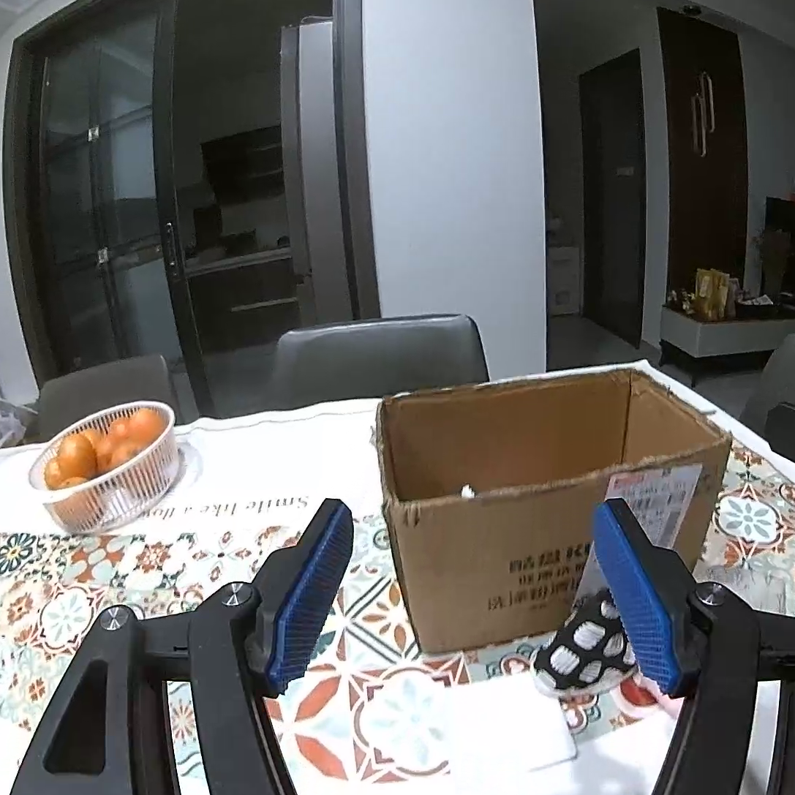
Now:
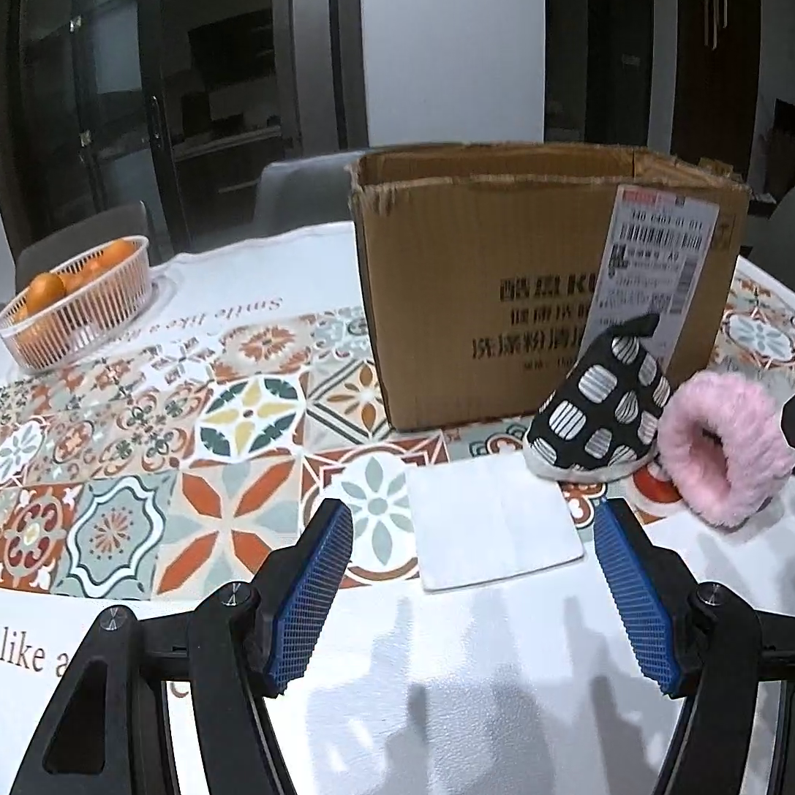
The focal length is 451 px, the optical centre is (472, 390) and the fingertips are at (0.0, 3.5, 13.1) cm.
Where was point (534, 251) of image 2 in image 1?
[538, 535]
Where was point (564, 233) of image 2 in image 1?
[563, 520]
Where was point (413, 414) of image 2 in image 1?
[439, 641]
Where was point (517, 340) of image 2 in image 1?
[524, 593]
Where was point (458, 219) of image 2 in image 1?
[473, 524]
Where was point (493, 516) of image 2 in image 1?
[507, 728]
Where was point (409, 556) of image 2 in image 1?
[442, 759]
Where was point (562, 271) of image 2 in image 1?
[562, 545]
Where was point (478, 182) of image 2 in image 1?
[492, 498]
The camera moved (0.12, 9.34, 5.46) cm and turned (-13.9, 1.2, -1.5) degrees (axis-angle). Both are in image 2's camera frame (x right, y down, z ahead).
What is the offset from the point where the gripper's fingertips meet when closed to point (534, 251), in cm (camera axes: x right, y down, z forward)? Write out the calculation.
In image 1: (538, 535)
Lens distortion: too large to triangulate
Estimated depth ≈ 21.6 cm
Right of the camera ≈ 3.1 cm
Down from the camera ≈ -7.0 cm
Offset = (right, down, depth) - fingertips = (3.1, -7.0, 21.6) - (0.0, 3.5, 13.1) = (3.1, -10.5, 8.5) cm
Between the fingers? no
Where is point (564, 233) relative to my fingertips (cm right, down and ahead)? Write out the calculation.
In image 1: (563, 520)
Lens distortion: too large to triangulate
Estimated depth ≈ 21.3 cm
Right of the camera ≈ 4.6 cm
Down from the camera ≈ -7.9 cm
Offset = (right, down, depth) - fingertips = (4.6, -7.9, 21.3) - (0.0, 3.5, 13.1) = (4.6, -11.4, 8.2) cm
Between the fingers? no
